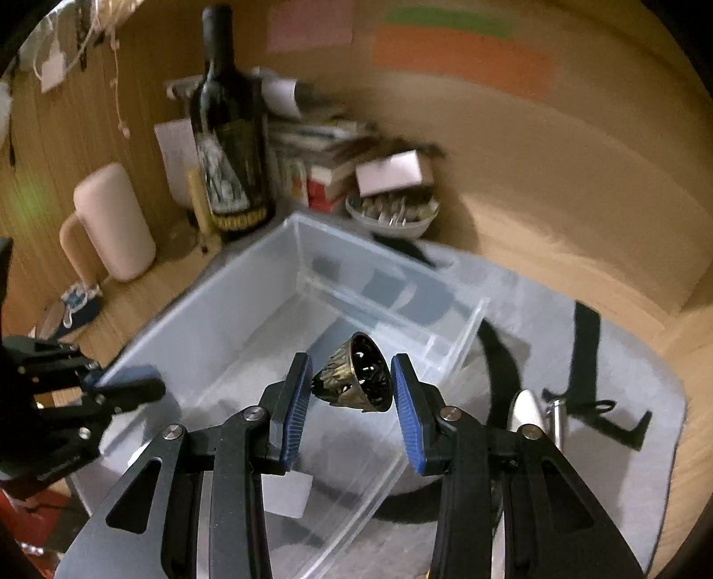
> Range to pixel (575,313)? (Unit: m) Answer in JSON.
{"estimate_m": 0.233}
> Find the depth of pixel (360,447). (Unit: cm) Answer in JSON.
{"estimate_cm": 16.6}
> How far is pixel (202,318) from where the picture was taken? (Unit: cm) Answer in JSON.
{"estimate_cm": 17.1}
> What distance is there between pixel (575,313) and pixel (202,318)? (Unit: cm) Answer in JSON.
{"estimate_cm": 36.3}
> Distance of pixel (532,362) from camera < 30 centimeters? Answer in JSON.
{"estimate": true}
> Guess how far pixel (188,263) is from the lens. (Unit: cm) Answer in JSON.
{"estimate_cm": 31.2}
